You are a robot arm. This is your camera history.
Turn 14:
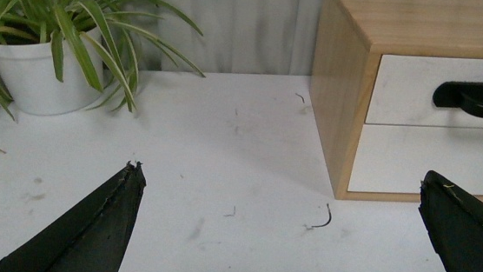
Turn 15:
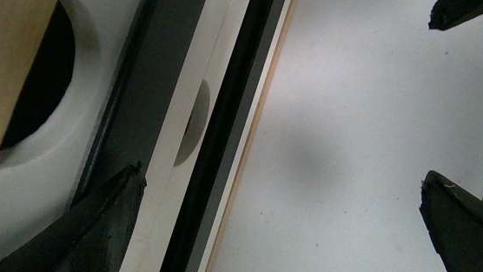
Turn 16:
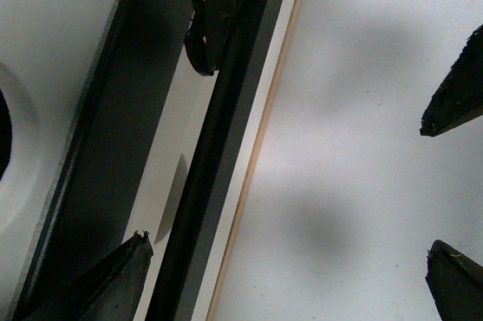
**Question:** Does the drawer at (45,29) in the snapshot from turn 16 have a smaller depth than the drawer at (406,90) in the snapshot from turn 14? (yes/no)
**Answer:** yes

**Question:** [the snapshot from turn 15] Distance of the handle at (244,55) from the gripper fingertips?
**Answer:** roughly 3.9 centimetres

